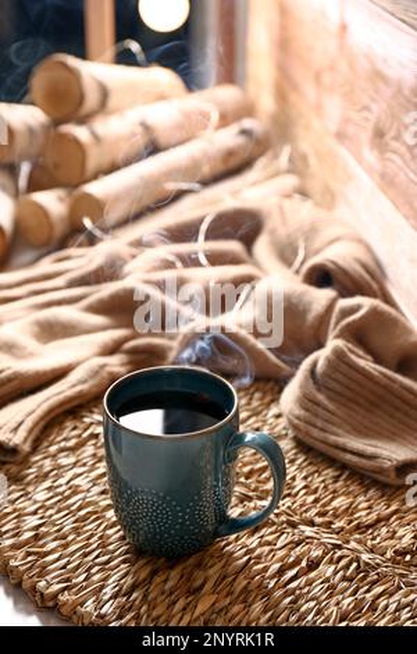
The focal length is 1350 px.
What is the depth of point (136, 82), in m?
1.28
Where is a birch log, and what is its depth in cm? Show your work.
Position in the image: (139, 132)
Edges: (47, 163), (248, 99)
Apparent span = √((248 − 47)² + (163 − 99)²) = 211 px
Real span ≈ 19.7 cm
Distance = focal length × real span ÷ apparent span = 1350 × 19.7 ÷ 211 = 126.0 cm
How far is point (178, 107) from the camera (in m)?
1.29
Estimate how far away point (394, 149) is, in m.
1.09
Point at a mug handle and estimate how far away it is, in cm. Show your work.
Position in the image: (275, 471)
Edges: (243, 530), (264, 433)
Apparent span = √((264 − 243)² + (530 − 433)²) = 99 px
Real span ≈ 6.5 cm
Distance = focal length × real span ÷ apparent span = 1350 × 6.5 ÷ 99 = 88.6 cm
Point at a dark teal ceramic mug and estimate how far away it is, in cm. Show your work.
Position in the image: (178, 458)
Edges: (160, 368), (196, 550)
Apparent span = √((196 − 160)² + (550 − 368)²) = 186 px
Real span ≈ 12.3 cm
Distance = focal length × real span ÷ apparent span = 1350 × 12.3 ÷ 186 = 89.3 cm
